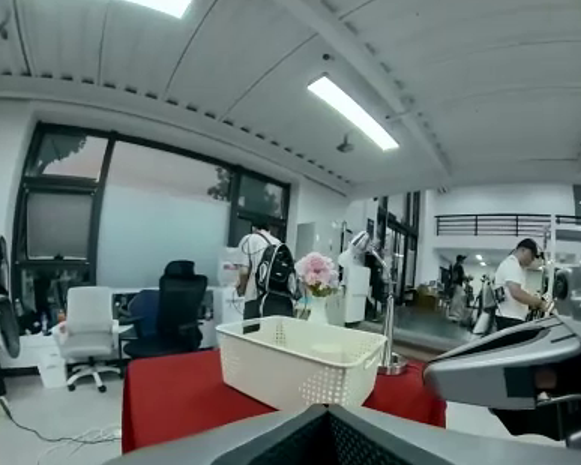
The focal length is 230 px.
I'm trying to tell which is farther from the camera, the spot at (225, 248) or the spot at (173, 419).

The spot at (225, 248).

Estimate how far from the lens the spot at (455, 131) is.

7 feet.

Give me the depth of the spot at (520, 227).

14 feet.

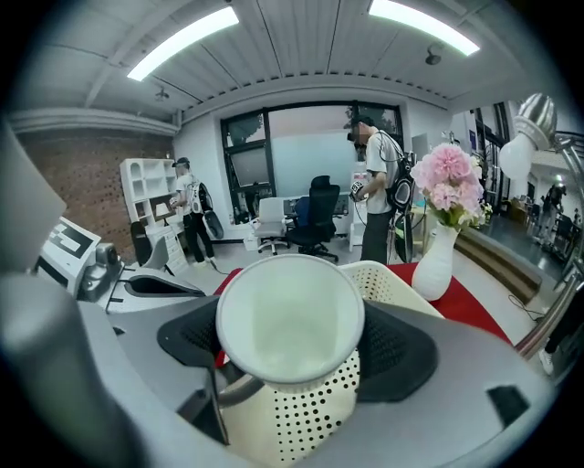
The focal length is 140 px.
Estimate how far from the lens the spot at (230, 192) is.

9 feet.

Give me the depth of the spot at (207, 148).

7 feet.

